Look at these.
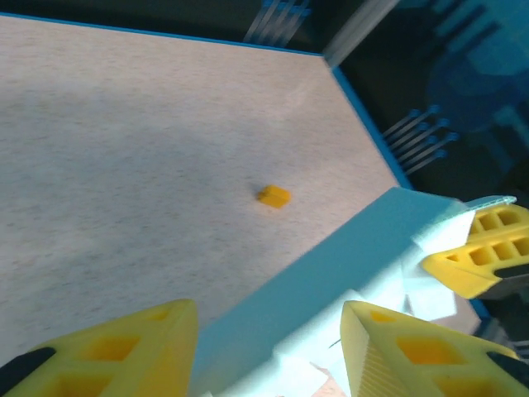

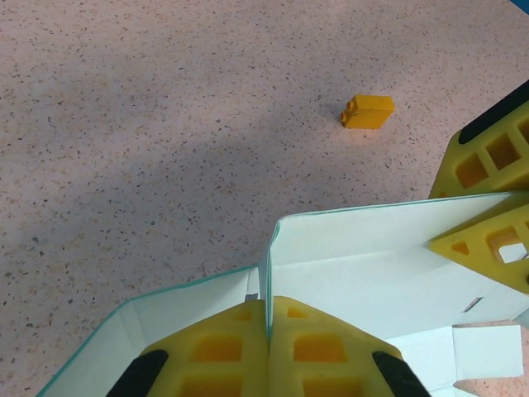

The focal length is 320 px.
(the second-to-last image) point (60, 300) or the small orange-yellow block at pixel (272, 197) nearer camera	point (60, 300)
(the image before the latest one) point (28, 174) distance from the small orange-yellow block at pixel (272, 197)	30 cm
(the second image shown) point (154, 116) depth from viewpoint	28 cm
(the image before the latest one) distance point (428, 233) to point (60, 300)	32 cm
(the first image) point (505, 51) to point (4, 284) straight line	83 cm
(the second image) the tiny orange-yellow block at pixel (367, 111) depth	30 cm
